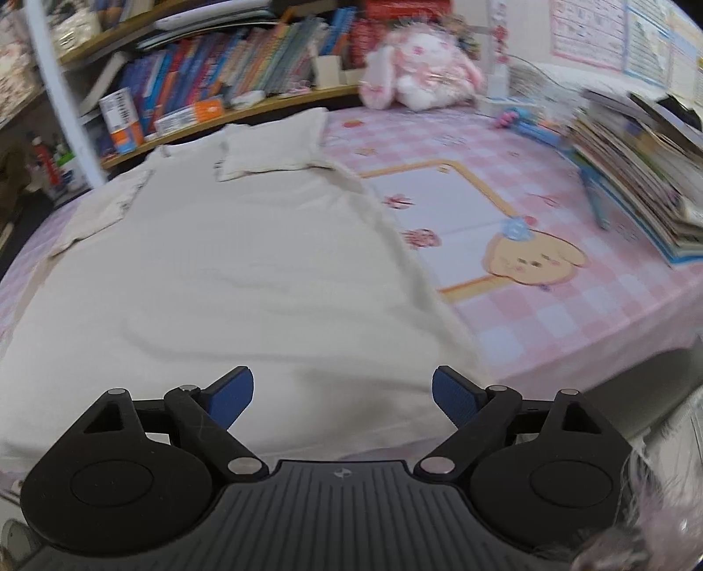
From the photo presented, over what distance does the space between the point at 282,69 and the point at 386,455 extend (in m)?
0.724

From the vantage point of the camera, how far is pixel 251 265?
28.0cm

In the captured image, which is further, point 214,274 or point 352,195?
point 352,195

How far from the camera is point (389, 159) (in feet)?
1.290

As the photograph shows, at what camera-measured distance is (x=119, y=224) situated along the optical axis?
399 mm

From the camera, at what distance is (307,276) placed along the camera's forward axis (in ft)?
0.861

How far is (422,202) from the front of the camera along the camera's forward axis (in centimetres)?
31.7

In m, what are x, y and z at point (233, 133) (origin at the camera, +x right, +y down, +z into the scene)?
(-0.205, -0.307, 0.551)

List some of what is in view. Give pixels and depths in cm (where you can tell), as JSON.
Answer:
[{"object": "stacked books", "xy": [637, 176]}, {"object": "cream shirt", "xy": [220, 286], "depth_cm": 26.9}]

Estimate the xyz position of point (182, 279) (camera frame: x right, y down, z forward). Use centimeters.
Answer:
(-15.0, -1.4, 28.4)

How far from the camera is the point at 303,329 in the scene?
0.226 metres

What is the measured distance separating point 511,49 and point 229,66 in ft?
2.858

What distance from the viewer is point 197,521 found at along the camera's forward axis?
4.0 centimetres

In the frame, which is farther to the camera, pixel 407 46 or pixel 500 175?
pixel 407 46

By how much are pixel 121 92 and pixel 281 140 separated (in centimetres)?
41.2

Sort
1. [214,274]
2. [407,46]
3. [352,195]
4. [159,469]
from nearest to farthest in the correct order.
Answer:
[159,469] < [214,274] < [352,195] < [407,46]

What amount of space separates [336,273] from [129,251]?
10.51 inches

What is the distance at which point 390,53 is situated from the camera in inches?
18.92
